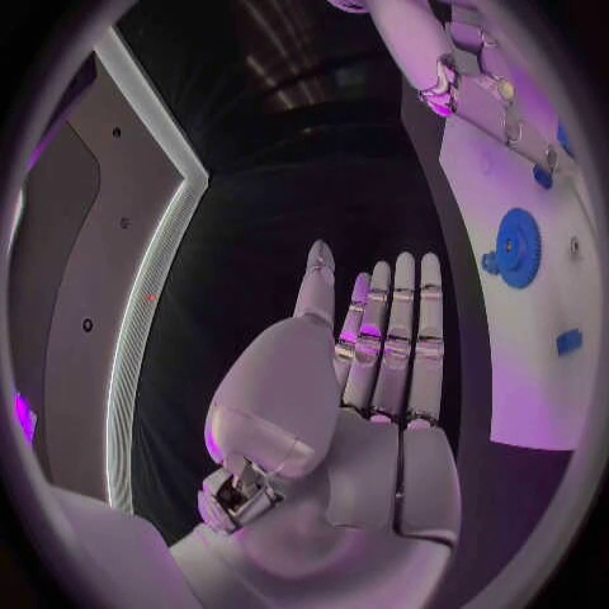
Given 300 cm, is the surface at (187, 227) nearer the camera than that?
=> Yes.
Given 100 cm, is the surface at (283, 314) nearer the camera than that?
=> Yes.
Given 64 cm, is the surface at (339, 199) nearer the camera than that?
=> No.
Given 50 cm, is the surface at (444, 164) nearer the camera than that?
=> Yes.
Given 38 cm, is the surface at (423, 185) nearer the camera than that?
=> No.
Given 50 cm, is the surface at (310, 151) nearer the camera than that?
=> No.
